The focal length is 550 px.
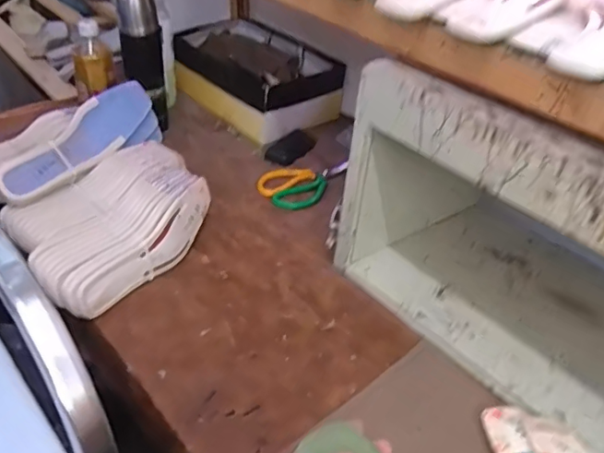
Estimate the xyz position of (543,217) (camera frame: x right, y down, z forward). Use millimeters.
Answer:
(212, -8, 486)

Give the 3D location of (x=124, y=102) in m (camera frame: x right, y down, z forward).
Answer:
(-0.250, -0.175, 0.781)

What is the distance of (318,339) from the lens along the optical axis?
0.641m

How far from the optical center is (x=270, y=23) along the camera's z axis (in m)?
1.145

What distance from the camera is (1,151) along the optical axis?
0.819 meters

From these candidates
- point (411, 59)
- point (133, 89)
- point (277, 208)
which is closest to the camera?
point (411, 59)

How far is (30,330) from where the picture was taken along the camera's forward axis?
1.406 ft

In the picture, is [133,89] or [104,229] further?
[133,89]

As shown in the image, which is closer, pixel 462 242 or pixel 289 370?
pixel 289 370

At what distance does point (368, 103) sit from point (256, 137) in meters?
0.417

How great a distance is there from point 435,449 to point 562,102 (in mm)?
341

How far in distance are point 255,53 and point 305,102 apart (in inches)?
6.50

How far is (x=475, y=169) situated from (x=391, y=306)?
226 millimetres

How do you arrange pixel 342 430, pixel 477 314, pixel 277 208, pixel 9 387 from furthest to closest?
pixel 277 208
pixel 477 314
pixel 9 387
pixel 342 430

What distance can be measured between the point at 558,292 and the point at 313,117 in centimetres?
51.5

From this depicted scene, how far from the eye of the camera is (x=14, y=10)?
1391 millimetres

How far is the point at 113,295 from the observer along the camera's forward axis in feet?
2.150

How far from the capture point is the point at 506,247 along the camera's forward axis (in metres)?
0.800

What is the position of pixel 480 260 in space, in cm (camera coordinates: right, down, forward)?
(25.0, 4.8, 77.3)

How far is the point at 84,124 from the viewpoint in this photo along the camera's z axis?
0.755 meters

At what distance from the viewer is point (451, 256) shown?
2.531 feet

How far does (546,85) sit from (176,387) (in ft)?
1.492

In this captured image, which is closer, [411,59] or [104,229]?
[411,59]
